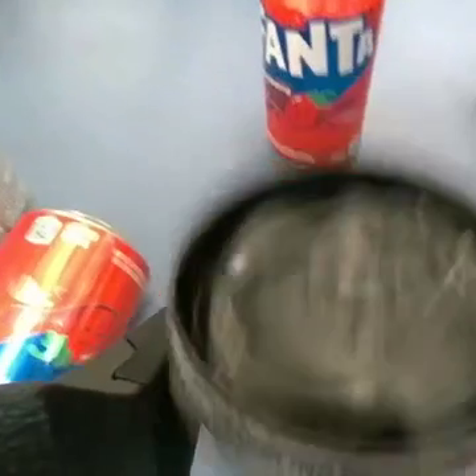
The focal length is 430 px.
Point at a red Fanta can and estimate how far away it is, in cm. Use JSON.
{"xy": [317, 32], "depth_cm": 20.8}
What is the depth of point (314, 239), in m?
0.08
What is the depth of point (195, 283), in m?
0.08
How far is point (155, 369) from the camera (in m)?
0.07
